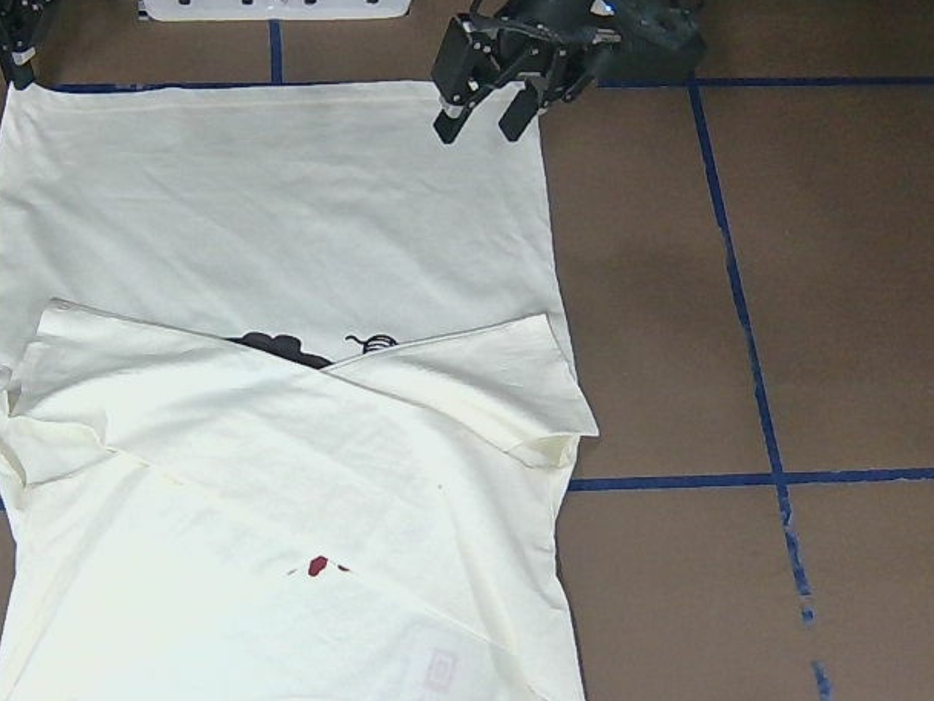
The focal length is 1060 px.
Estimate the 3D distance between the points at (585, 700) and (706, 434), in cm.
24.6
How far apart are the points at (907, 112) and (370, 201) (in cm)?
53.2
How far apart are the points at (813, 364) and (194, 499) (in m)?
0.53
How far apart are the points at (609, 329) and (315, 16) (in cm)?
41.6
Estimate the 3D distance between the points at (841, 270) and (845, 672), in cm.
35.2
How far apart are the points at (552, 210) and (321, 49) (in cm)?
27.5
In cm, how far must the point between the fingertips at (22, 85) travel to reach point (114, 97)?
8.5
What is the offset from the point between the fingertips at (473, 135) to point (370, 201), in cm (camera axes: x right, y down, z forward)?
-7.6, 3.0, 14.2
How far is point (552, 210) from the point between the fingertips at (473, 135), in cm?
17.7
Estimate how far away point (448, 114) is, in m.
0.77
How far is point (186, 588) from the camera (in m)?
0.80
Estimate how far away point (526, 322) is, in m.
0.90
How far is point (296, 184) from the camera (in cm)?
95.2
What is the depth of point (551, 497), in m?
0.83
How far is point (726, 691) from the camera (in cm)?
78.4
